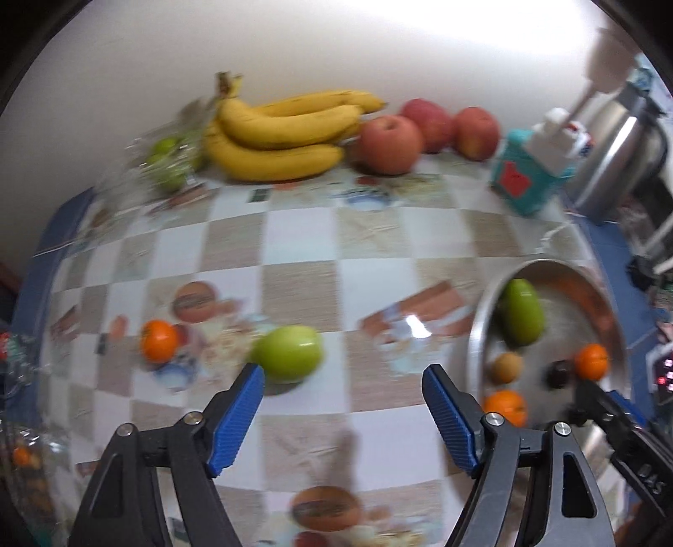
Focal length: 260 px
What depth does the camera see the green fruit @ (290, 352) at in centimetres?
15.7 cm
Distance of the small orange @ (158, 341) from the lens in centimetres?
16.5 cm
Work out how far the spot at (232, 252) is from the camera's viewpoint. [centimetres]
22.5 cm
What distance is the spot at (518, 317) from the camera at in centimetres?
17.1 cm
